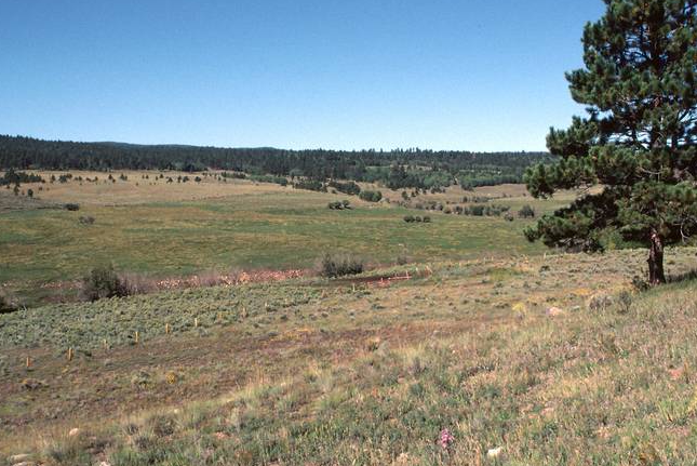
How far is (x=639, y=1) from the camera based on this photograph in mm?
16206

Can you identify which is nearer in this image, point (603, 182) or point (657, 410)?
point (657, 410)

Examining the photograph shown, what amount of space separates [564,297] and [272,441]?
2124 centimetres

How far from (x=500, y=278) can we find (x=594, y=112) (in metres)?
23.3

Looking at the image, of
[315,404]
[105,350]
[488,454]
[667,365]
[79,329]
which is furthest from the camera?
[79,329]

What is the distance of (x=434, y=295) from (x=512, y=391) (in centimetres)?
2571

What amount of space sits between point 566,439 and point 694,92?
1422cm

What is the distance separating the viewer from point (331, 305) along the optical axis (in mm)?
35307

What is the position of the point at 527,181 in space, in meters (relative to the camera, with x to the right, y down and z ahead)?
(6.10, -1.75, 17.49)

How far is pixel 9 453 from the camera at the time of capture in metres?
12.5

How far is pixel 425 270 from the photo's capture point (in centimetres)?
5068

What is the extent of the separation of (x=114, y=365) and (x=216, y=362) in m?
5.59

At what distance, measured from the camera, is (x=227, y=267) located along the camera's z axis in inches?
2761

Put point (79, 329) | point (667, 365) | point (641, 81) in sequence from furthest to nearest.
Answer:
1. point (79, 329)
2. point (641, 81)
3. point (667, 365)

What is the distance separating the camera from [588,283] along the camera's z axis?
31.6 metres

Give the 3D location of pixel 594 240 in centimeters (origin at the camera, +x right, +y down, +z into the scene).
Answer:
(857, 27, 1783)

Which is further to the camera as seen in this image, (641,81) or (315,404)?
(641,81)

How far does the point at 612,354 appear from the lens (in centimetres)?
954

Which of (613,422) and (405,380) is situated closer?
(613,422)

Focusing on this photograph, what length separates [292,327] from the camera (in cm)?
2828

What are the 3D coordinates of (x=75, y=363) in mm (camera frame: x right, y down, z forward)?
(-12607, 6066, 25252)

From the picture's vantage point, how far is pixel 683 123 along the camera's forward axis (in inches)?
646

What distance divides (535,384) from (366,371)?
5367mm
